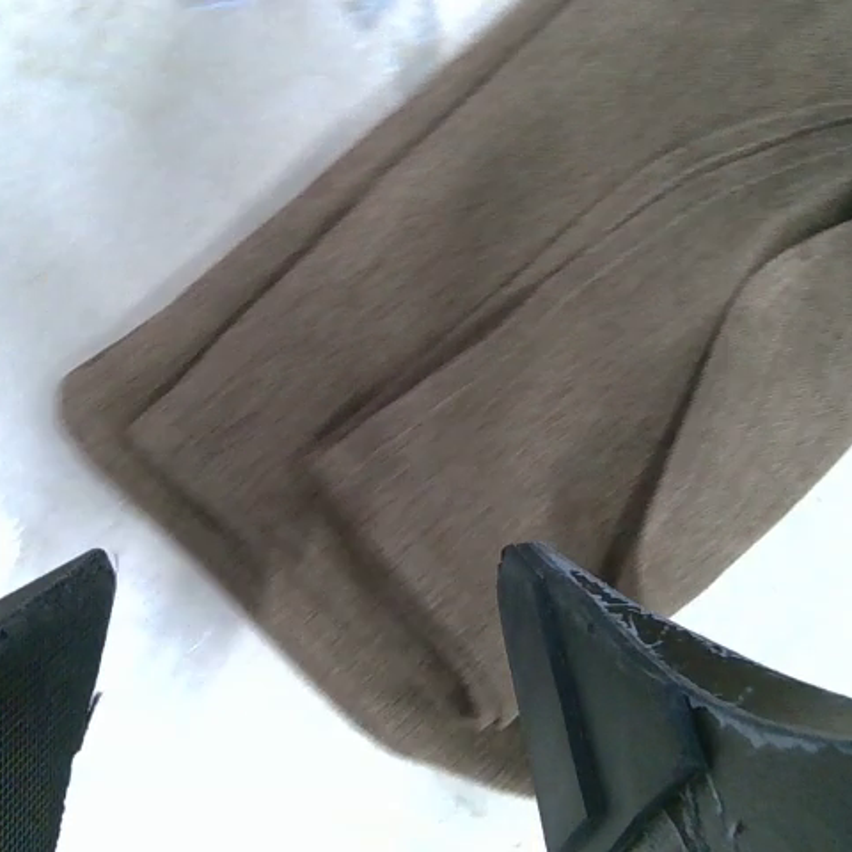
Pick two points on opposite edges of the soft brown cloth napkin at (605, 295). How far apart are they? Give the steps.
Real size ~ 15.7 cm
Opposite edges: (423, 93), (793, 503)
Size in pixels = sqrt((793 - 423)**2 + (503 - 93)**2) = 552 px
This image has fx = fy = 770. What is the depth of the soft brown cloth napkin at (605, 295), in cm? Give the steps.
Depth = focal length * real size / size in pixels = 770 * 15.7 / 552 = 21.9 cm
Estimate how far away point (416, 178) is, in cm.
18.3
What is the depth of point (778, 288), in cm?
21.8
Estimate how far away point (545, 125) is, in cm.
19.1
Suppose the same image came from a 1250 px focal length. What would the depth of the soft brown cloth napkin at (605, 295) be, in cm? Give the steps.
Depth = focal length * real size / size in pixels = 1250 * 15.7 / 552 = 35.6 cm
